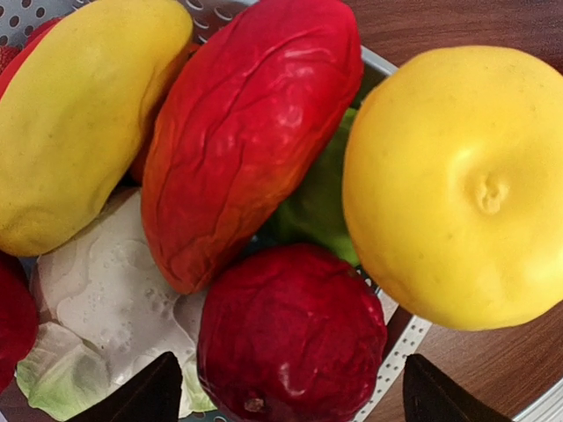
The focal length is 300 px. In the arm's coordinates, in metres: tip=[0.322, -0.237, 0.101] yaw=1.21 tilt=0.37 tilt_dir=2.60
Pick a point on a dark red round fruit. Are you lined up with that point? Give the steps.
Dark red round fruit: pixel (290, 334)
Where the gripper would land: (292, 373)
Gap right in the picture ~ -0.002 m
Gap up in the picture ~ 0.022 m
Picture right, in the arm's axes = (cos(yaw), sin(yaw)) = (cos(1.21), sin(1.21)) = (0.353, 0.936)
Picture up, in the arm's axes = (-sin(yaw), cos(yaw)) = (-0.936, 0.353)
Move = gap right * picture right + gap up * picture up = -0.002 * (0.353, 0.936) + 0.022 * (-0.936, 0.353) = (-0.021, 0.006) m
Goal = tip + move = (0.322, -0.237) + (-0.021, 0.006) = (0.301, -0.231) m
Length of the move = sqrt((-0.021)**2 + 0.006**2) = 0.022 m
Lined up (within 0.02 m)? 0.022 >= 0.02, so no
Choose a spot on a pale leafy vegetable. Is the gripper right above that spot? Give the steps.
Pale leafy vegetable: pixel (97, 299)
Where the gripper would land: (292, 373)
Gap right in the picture ~ -0.080 m
Gap up in the picture ~ 0.019 m
Picture right, in the arm's axes = (cos(yaw), sin(yaw)) = (cos(1.21), sin(1.21)) = (0.353, 0.936)
Picture up, in the arm's axes = (-sin(yaw), cos(yaw)) = (-0.936, 0.353)
Move = gap right * picture right + gap up * picture up = -0.080 * (0.353, 0.936) + 0.019 * (-0.936, 0.353) = (-0.046, -0.068) m
Goal = tip + move = (0.322, -0.237) + (-0.046, -0.068) = (0.276, -0.305) m
Length of the move = sqrt((-0.046)**2 + (-0.068)**2) = 0.082 m
Lined up (within 0.02 m)? 0.082 >= 0.02, so no
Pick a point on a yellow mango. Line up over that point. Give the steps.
Yellow mango: pixel (88, 114)
Where the gripper would land: (292, 373)
Gap right in the picture ~ -0.059 m
Gap up in the picture ~ 0.083 m
Picture right, in the arm's axes = (cos(yaw), sin(yaw)) = (cos(1.21), sin(1.21)) = (0.353, 0.936)
Picture up, in the arm's axes = (-sin(yaw), cos(yaw)) = (-0.936, 0.353)
Move = gap right * picture right + gap up * picture up = -0.059 * (0.353, 0.936) + 0.083 * (-0.936, 0.353) = (-0.099, -0.026) m
Goal = tip + move = (0.322, -0.237) + (-0.099, -0.026) = (0.223, -0.263) m
Length of the move = sqrt((-0.099)**2 + (-0.026)**2) = 0.102 m
Already lined up (within 0.02 m)? 0.102 >= 0.02, so no
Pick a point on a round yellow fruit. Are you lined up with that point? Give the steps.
Round yellow fruit: pixel (457, 185)
Where the gripper would land: (292, 373)
Gap right in the picture ~ 0.025 m
Gap up in the picture ~ 0.062 m
Picture right, in the arm's axes = (cos(yaw), sin(yaw)) = (cos(1.21), sin(1.21)) = (0.353, 0.936)
Picture up, in the arm's axes = (-sin(yaw), cos(yaw)) = (-0.936, 0.353)
Move = gap right * picture right + gap up * picture up = 0.025 * (0.353, 0.936) + 0.062 * (-0.936, 0.353) = (-0.049, 0.045) m
Goal = tip + move = (0.322, -0.237) + (-0.049, 0.045) = (0.273, -0.192) m
Length of the move = sqrt((-0.049)**2 + 0.045**2) = 0.067 m
Lined up (within 0.02 m)? 0.067 >= 0.02, so no
